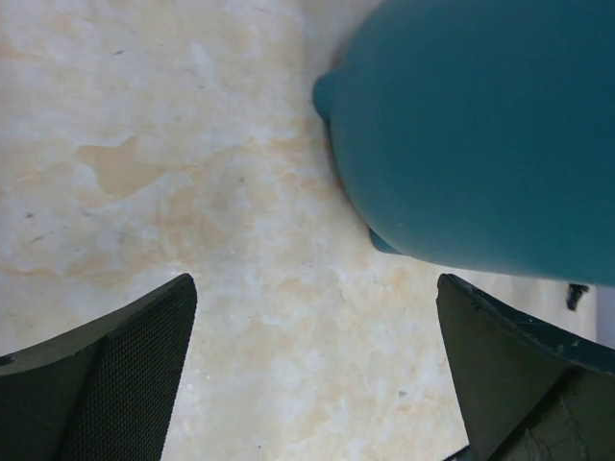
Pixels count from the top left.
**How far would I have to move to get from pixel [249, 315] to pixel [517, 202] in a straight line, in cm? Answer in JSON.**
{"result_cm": 16.2}

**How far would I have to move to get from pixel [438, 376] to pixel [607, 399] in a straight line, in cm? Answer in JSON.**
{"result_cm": 35.6}

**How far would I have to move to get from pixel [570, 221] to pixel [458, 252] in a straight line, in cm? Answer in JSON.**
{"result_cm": 7.3}

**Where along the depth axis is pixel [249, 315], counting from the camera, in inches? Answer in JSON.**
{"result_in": 10.1}

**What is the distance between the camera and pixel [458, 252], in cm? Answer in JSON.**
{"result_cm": 24.2}

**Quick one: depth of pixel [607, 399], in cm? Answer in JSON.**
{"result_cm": 6.0}

